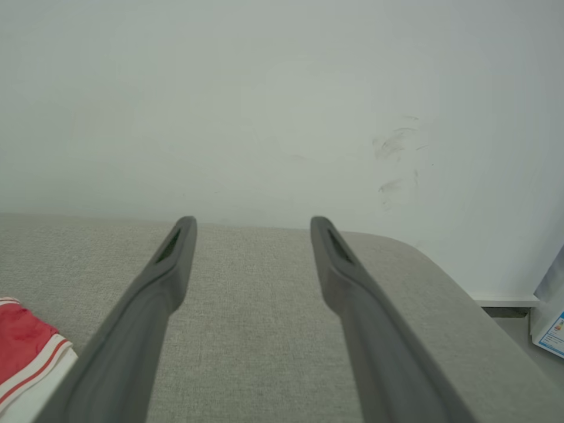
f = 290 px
In this image, the depth of the spot at pixel 317,49 is roughly 20 inches.
In this image, the depth of the spot at pixel 412,255 is roughly 18 inches.
The depth at the spot at pixel 200,20 is 18 inches.
